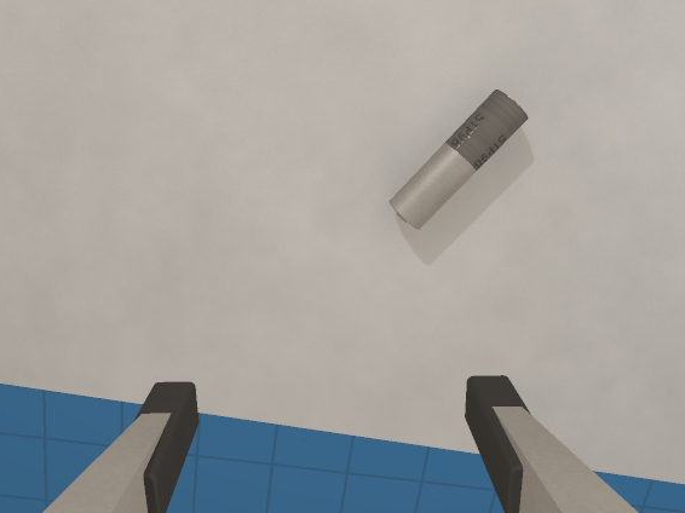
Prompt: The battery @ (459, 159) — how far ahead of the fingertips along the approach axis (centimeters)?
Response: The battery @ (459, 159) is 10.8 centimeters ahead.

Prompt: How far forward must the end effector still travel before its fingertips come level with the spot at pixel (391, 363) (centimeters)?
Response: 12.7 centimeters forward.

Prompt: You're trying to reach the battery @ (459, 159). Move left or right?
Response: Should be right.

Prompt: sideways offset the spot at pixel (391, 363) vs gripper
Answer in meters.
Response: Close to 0.032 meters to the right.

